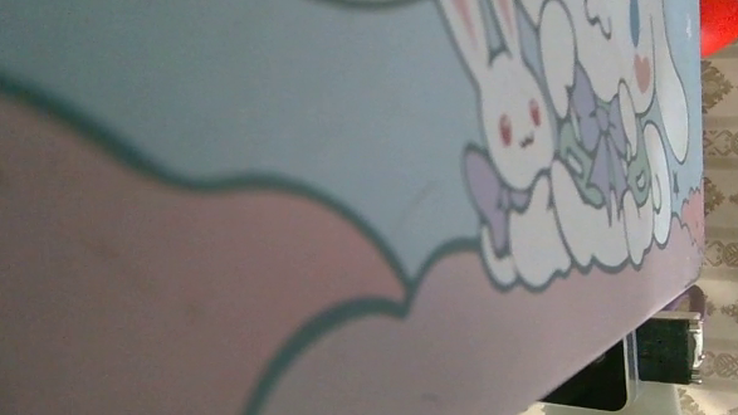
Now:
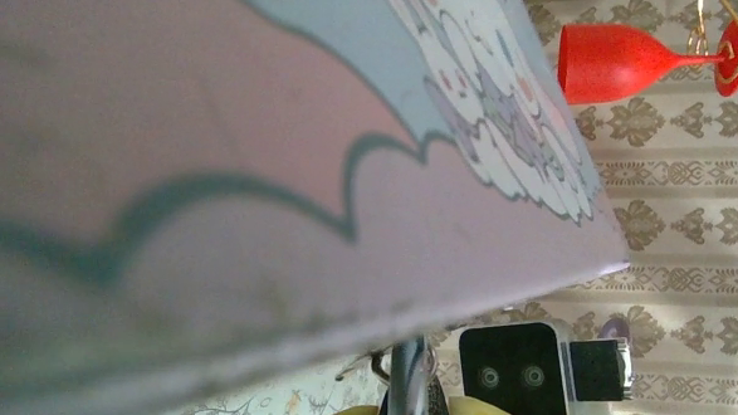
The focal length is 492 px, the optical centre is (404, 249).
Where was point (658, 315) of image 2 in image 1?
[708, 290]
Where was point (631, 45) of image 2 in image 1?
[705, 4]
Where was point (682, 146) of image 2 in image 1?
out of view
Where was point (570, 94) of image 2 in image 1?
hidden
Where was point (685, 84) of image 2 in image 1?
out of view
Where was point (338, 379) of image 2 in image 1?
hidden
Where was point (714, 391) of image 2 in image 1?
out of view
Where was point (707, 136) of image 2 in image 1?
out of view
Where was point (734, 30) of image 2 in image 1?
out of view
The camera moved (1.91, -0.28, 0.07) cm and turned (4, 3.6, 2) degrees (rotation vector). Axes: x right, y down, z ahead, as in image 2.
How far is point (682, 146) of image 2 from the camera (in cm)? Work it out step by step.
In image 1: out of view, so can't triangulate
Estimated depth ≈ 64.4 cm
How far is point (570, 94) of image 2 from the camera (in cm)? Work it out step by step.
In image 1: hidden, so can't triangulate
Estimated depth ≈ 51.1 cm
